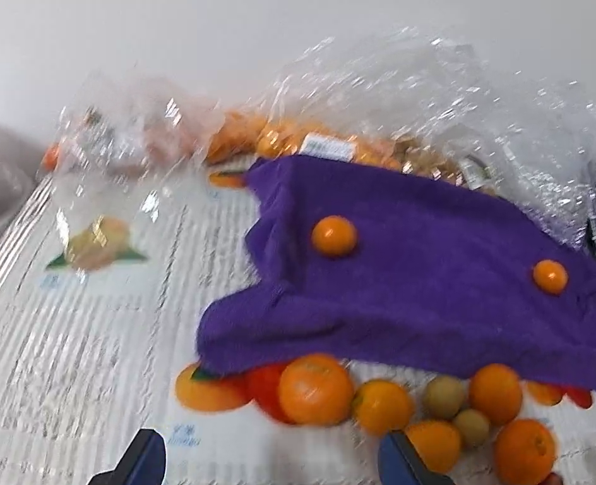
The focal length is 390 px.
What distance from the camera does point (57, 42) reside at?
40.1 centimetres

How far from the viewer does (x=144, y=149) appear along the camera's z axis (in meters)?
0.336

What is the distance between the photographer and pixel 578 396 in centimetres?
23.9

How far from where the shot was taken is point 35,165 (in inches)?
19.71

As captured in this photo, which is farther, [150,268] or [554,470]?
[150,268]

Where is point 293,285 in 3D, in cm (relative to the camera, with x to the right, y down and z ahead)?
(-0.3, 2.8, 25.3)

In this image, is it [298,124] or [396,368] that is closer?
[396,368]

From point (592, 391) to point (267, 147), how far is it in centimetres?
40.8

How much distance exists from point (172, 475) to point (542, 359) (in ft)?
0.834

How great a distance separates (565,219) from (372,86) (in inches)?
10.62

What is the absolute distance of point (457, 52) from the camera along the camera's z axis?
45.4 cm

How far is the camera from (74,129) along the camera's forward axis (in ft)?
1.054

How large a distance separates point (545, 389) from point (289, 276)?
21.5cm

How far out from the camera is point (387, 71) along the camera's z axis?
1.446ft

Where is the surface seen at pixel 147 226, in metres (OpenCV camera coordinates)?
(-0.129, -0.018, 0.321)

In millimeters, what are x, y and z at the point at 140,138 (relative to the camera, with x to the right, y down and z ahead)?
(-144, -105, 339)

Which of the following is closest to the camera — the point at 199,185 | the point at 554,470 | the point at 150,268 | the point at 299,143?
the point at 554,470

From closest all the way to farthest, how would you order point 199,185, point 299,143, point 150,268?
point 150,268 → point 199,185 → point 299,143

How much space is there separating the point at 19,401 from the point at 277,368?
0.540 feet

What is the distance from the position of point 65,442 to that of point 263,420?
114mm

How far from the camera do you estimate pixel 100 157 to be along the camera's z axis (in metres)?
0.313

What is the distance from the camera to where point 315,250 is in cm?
31.0

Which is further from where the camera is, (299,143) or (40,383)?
(299,143)
